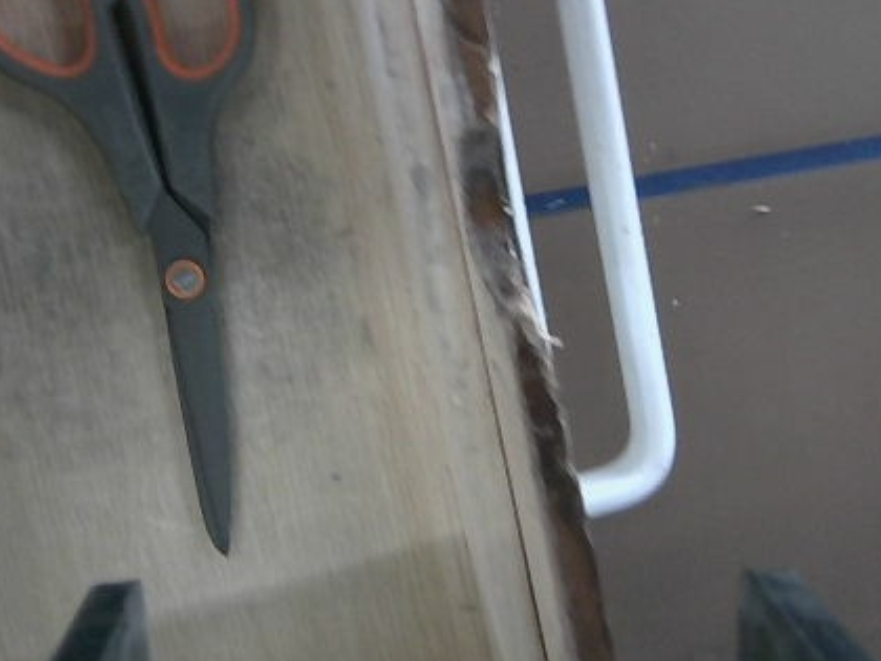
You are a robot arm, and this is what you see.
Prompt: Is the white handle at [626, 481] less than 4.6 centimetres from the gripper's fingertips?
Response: no

